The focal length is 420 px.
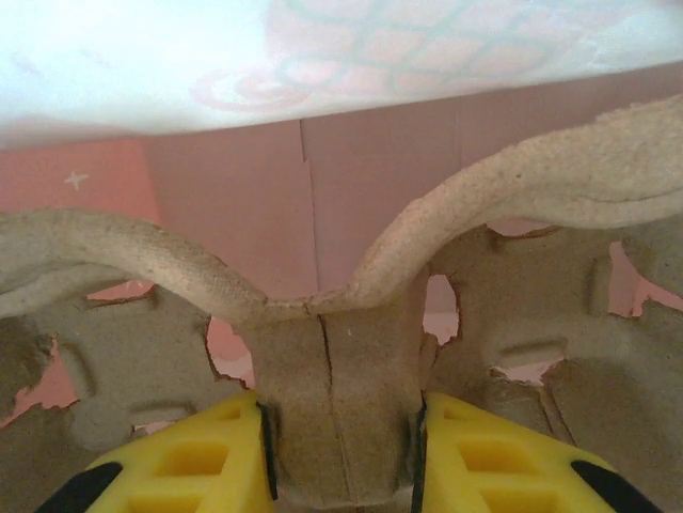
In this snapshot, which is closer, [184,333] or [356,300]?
[356,300]

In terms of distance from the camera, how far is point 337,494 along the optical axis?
0.079 m

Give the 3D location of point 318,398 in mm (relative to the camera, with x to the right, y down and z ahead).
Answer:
(-3, 25, 76)

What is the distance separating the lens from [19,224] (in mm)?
72

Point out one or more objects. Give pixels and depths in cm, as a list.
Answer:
- pulp cup carrier [352, 373]: 7.5 cm

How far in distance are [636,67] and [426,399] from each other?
13.7cm

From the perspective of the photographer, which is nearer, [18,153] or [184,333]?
[184,333]

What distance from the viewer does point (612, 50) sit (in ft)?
0.458

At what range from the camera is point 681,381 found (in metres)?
0.097

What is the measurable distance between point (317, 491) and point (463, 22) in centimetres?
14.7

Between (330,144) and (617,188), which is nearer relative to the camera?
(617,188)

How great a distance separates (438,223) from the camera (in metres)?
0.068

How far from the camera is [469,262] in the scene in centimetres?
9.5

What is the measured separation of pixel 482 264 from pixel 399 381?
3.6 cm

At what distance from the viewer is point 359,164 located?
170 millimetres

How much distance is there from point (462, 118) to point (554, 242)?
0.261 feet

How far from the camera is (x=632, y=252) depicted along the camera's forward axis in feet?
0.326

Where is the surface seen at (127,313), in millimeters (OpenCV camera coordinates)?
(-50, 13, 99)
